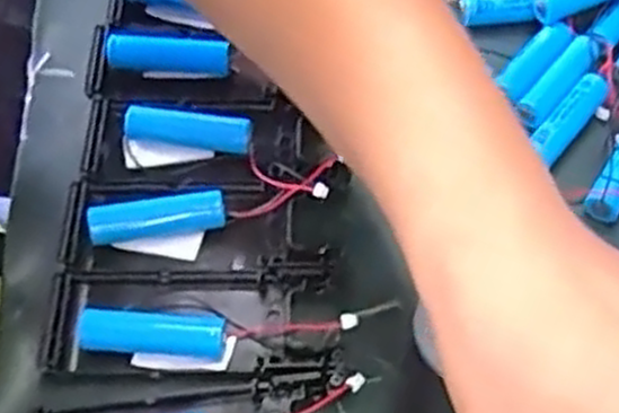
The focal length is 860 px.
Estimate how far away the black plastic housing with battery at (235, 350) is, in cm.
30.5
